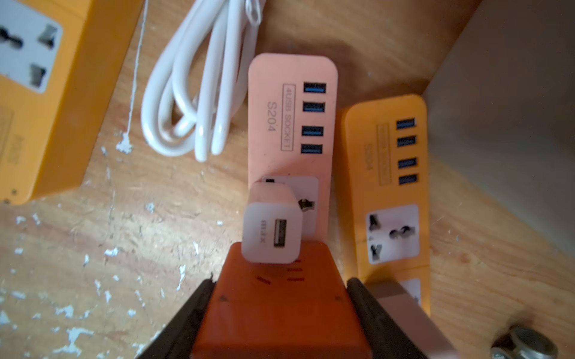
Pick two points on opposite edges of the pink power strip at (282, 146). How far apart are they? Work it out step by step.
Physical span ~ 4.8 cm
Edges: (248, 144), (332, 149)
Span in pixels = sqrt((332 - 248)**2 + (149 - 144)**2) = 84 px
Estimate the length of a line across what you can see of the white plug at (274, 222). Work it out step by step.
Physical span ~ 2.5 cm
Edges: (243, 220), (302, 225)
Span in pixels = sqrt((302 - 243)**2 + (225 - 220)**2) = 59 px
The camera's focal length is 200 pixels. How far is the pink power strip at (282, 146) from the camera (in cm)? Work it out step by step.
Depth = focal length * physical span / span in pixels = 200 * 4.8 / 84 = 11.4 cm
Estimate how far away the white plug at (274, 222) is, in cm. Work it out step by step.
Depth = focal length * physical span / span in pixels = 200 * 2.5 / 59 = 8.5 cm
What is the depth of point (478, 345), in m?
0.188
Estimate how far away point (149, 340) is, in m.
0.164
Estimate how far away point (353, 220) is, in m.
0.126
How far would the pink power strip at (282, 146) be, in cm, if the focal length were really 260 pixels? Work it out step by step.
Depth = focal length * physical span / span in pixels = 260 * 4.8 / 84 = 14.9 cm
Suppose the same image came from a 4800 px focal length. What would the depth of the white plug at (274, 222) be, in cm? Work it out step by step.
Depth = focal length * physical span / span in pixels = 4800 * 2.5 / 59 = 203.4 cm
